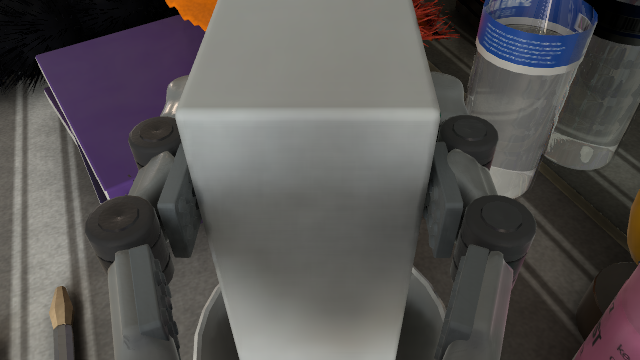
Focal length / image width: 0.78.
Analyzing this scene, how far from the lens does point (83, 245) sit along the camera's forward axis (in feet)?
1.138

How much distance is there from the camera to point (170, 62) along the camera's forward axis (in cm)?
39.5

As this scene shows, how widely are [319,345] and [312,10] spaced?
9.4 cm

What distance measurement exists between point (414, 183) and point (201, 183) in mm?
44

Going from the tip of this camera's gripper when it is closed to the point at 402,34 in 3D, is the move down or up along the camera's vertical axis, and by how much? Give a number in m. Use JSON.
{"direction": "up", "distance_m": 0.018}

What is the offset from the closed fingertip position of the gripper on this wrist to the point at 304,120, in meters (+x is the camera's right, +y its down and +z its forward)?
(-0.001, 0.003, -0.038)

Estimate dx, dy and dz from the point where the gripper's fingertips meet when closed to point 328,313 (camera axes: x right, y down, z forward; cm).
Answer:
(0.4, 5.0, 0.7)

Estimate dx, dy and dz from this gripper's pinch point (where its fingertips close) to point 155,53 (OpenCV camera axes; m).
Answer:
(-0.131, -0.088, 0.276)

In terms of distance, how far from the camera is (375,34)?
111 mm

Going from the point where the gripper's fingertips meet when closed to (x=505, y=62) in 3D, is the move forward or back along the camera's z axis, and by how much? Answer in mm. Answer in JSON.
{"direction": "forward", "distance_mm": 164}

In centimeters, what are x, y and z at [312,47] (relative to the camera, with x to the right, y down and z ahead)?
(-0.2, -2.8, 10.8)

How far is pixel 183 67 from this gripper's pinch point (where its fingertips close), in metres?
0.289

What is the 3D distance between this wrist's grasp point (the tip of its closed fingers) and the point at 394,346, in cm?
7.0

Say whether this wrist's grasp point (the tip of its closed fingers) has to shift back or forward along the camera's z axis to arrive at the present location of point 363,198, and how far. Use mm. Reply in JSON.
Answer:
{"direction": "back", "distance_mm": 24}

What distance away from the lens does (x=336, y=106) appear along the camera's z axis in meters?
0.092

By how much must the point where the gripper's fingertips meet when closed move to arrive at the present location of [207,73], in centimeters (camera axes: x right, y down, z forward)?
(-2.1, -0.7, -2.9)

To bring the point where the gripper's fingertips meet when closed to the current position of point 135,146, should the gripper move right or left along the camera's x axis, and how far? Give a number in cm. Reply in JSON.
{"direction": "left", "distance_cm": 3.9}

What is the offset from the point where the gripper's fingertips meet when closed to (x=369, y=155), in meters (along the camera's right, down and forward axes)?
(0.011, 0.009, -0.032)

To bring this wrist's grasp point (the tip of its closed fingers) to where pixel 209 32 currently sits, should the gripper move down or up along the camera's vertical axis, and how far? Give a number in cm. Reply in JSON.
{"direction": "up", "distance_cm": 1.9}

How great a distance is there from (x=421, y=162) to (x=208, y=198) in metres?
0.045
